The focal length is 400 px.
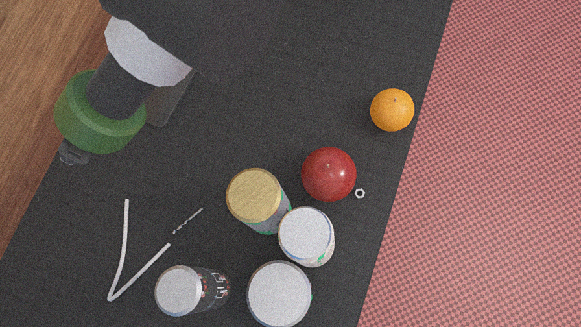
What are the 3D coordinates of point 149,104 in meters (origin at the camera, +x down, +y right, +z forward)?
(-0.095, -0.228, 0.644)

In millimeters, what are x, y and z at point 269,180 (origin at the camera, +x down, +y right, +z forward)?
(19, -25, 467)

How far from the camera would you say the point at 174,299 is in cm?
42.7

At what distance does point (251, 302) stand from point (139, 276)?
17.7 cm

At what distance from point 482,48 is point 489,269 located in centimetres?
72.4

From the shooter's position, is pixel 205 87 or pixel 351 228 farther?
pixel 205 87

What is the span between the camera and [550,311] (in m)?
1.100

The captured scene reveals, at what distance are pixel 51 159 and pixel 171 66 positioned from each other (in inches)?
27.20

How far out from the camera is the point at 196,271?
17.37 inches

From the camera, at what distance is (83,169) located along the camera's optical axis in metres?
0.633

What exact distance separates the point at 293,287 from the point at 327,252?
10.2 cm

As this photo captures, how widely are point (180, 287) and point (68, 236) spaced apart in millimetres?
279

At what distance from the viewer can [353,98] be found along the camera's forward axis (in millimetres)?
617

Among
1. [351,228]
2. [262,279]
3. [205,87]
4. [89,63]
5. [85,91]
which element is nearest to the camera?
[85,91]

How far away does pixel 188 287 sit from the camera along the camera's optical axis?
0.430 m

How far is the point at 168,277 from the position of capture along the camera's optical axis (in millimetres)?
435

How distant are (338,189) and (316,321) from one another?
179 mm

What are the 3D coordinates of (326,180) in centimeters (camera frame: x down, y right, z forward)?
(2.1, 4.6, 51.5)

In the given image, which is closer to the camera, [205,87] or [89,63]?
[205,87]

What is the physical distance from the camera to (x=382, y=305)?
1.151 meters

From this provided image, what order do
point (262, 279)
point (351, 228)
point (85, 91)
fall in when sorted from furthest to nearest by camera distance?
1. point (351, 228)
2. point (262, 279)
3. point (85, 91)

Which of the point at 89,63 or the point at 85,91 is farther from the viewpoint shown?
the point at 89,63

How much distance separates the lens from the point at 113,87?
34.4 cm
